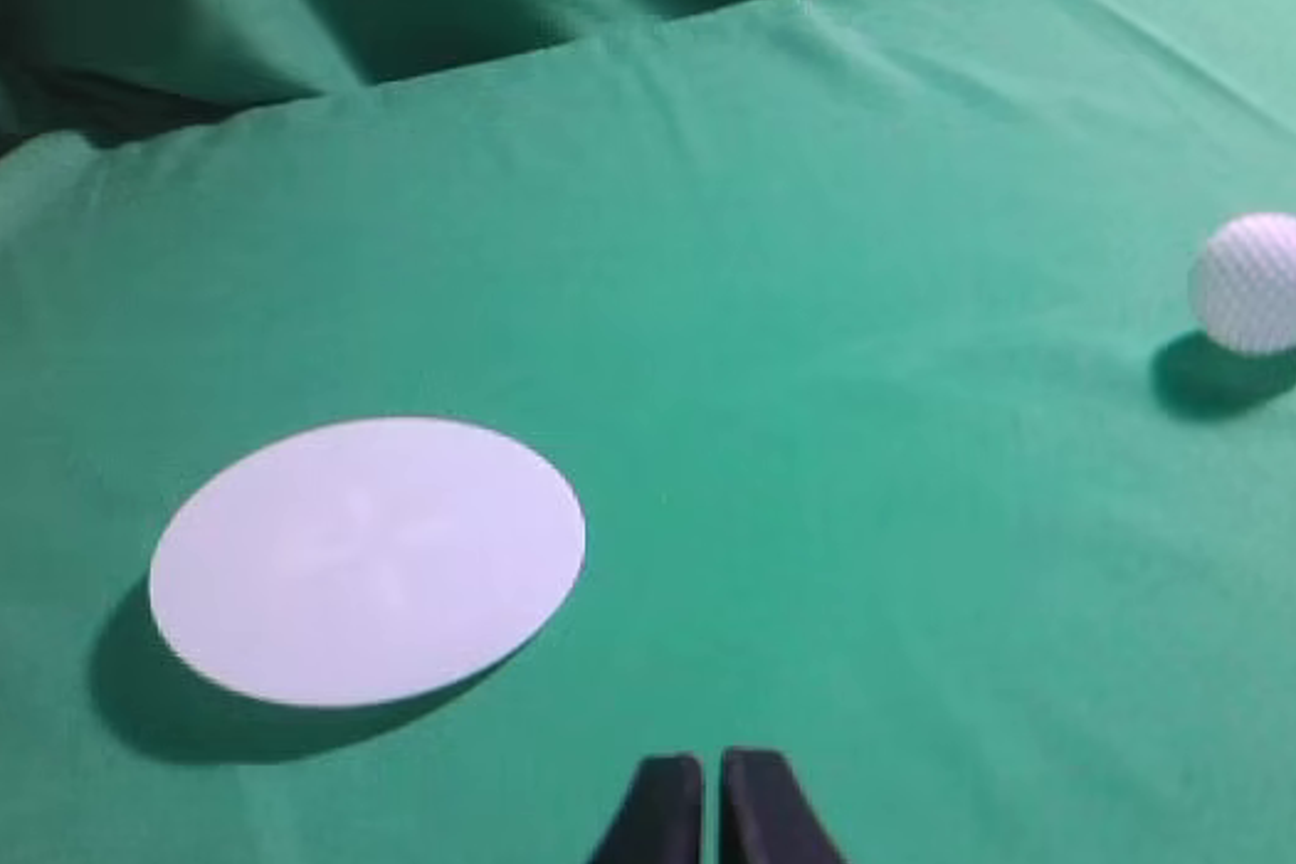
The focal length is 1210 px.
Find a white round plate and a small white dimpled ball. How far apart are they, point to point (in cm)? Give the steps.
White round plate: pixel (366, 561), depth ≈ 33.8 cm
Small white dimpled ball: pixel (1267, 270), depth ≈ 34.1 cm
Gap across the image ≈ 26.3 cm
Depth gap = 34.1 - 33.8 = 0.3 cm
Straight-line distance = √(gap across the image² + depth gap²) = √(26.3² + 0.3²) = 26.3 cm
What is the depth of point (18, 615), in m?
0.345
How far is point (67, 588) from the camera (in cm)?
35.2
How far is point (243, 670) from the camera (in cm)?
30.5
